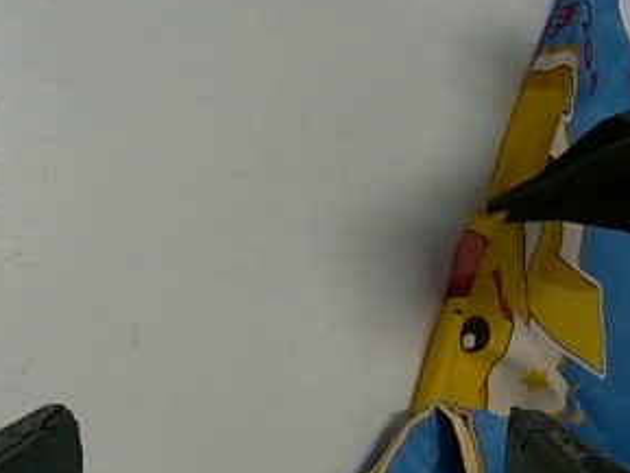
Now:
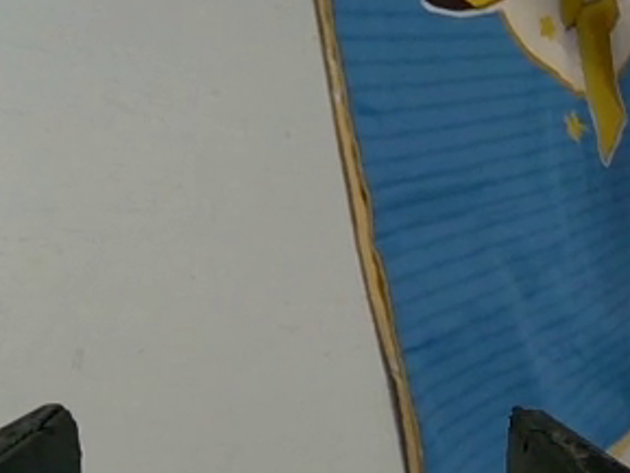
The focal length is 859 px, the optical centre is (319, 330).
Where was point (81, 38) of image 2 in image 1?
[153, 22]
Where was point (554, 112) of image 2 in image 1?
hidden
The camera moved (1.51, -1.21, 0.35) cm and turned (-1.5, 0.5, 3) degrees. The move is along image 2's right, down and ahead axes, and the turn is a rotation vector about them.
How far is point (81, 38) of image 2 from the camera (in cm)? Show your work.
Match in image 1: (153, 22)
Lens distortion: small
Without the rotation = (153, 22) rotated by (1.5, -0.5, -3) degrees = (127, 5)
Parallax in x = 127 - 81 = 46 px
Pixels from centre = 127 - 319 = -192 px
Depth = (focal length * move right - pixels from centre * move ahead) / parallax = (859 * 1.51 - (-192) * 0.35) / 46 = (1297.09 - (-67.2)) / 46 = 1364.29 / 46 = 29.7 cm
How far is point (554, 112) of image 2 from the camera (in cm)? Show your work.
Match in image 1: hidden, so can't triangulate
Depth ~ 54.1 cm
